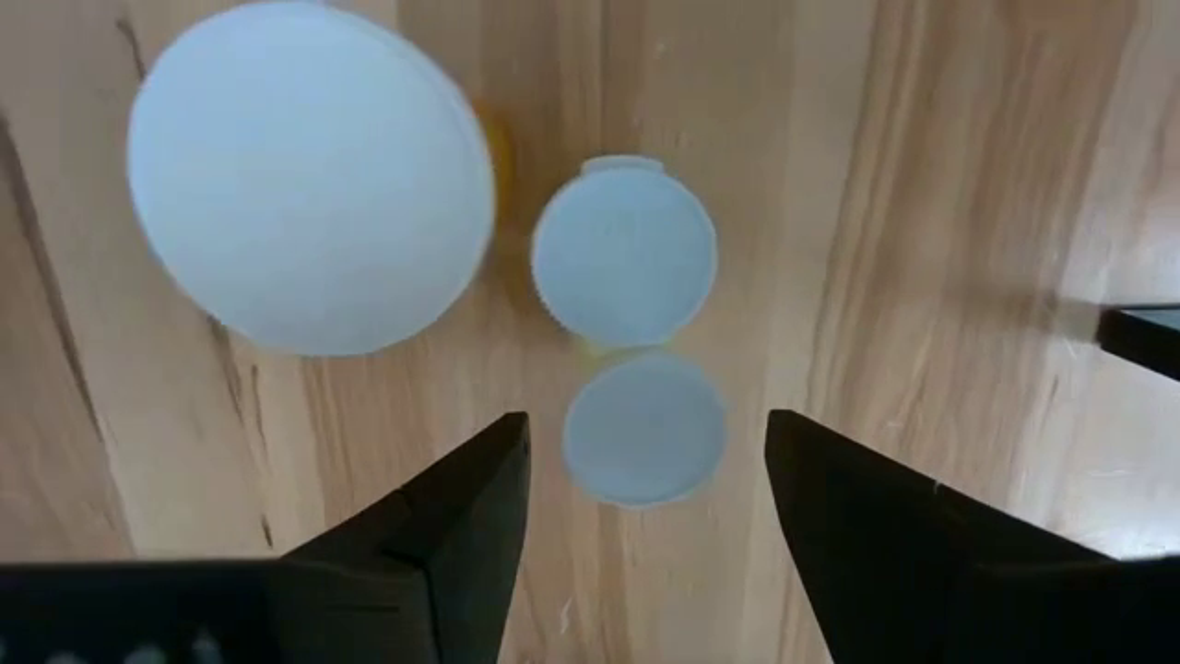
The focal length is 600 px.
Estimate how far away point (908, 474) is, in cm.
7.8
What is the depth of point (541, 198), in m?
0.142
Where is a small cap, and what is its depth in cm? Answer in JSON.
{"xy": [646, 417], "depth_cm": 9.3}
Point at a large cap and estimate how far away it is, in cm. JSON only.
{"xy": [308, 165], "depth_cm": 7.4}
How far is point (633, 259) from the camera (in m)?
0.086
